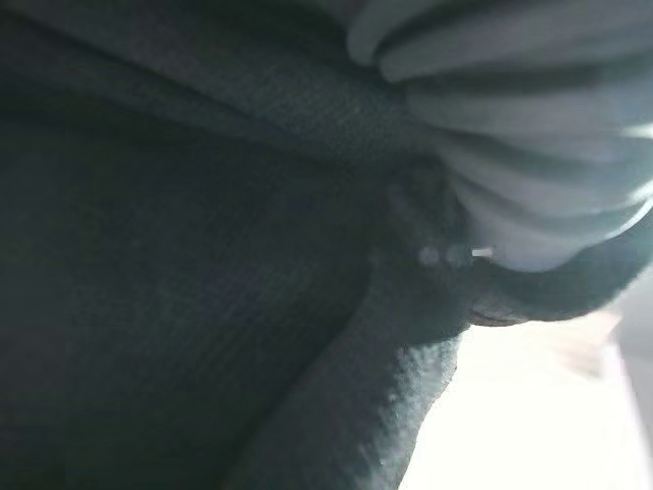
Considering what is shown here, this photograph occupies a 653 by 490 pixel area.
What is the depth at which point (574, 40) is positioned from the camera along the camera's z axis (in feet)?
0.240

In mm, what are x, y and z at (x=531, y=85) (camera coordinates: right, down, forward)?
(52, -47, 84)

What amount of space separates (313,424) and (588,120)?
0.354 ft

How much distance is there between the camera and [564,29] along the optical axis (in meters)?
0.072

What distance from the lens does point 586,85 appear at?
0.078 metres

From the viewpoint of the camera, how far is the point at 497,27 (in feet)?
0.251

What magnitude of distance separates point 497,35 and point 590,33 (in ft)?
0.063

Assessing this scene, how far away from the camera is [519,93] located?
0.086 meters

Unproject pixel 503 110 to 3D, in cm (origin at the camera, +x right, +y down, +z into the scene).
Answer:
(4.7, -4.2, 8.9)

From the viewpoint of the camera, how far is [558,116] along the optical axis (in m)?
0.087

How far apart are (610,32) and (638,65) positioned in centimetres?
1.2

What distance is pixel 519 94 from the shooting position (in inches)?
3.39

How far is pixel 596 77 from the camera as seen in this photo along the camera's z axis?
77 millimetres

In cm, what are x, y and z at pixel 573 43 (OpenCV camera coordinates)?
(5.5, -5.1, 7.4)

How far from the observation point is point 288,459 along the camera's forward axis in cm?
8.0
